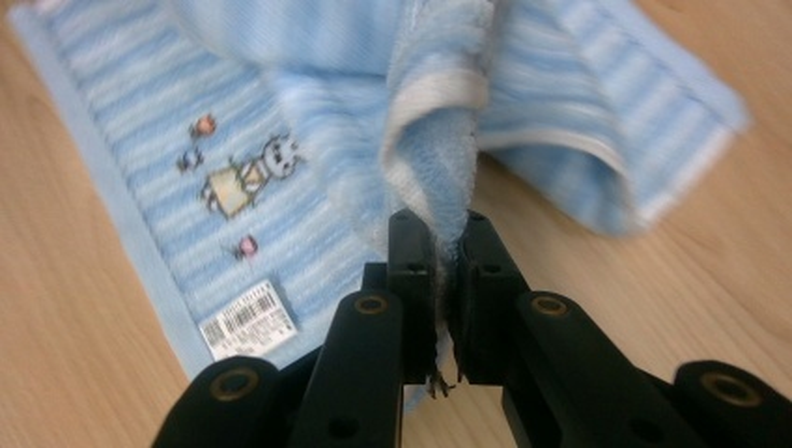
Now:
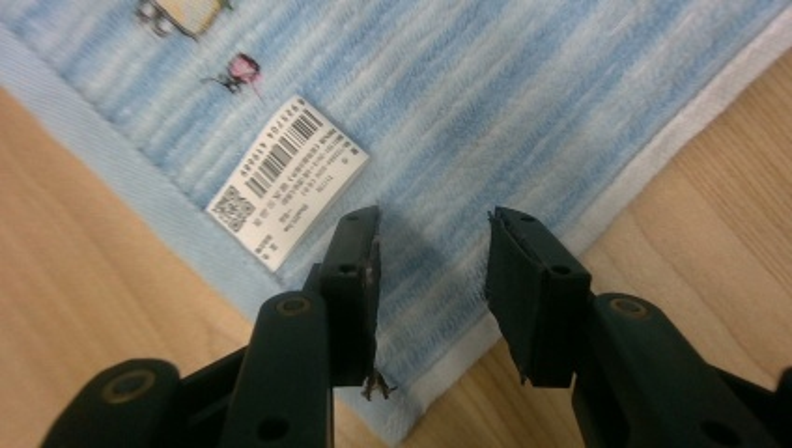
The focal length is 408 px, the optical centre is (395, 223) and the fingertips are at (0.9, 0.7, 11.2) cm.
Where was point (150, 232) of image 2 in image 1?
[160, 330]
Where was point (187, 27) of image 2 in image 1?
[225, 209]
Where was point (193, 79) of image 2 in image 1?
[217, 242]
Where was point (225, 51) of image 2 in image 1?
[241, 231]
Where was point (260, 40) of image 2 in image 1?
[262, 230]
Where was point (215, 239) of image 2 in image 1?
[198, 347]
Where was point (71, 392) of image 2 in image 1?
out of view
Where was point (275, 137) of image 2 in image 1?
[246, 302]
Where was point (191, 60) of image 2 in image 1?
[220, 230]
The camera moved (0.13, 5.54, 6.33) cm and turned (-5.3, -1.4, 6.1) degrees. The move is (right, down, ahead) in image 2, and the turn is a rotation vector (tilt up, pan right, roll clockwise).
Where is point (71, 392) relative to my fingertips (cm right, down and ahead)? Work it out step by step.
In image 1: out of view, so can't triangulate
Depth ≈ 11.8 cm
Right of the camera ≈ -9.5 cm
Down from the camera ≈ 5.0 cm
From the fingertips = (right, down, depth) − fingertips = (-9.5, 5.0, 11.8) − (0.9, 0.7, 11.2) = (-10.4, 4.3, 0.6) cm
If I closed now, would that point be between the fingertips? no
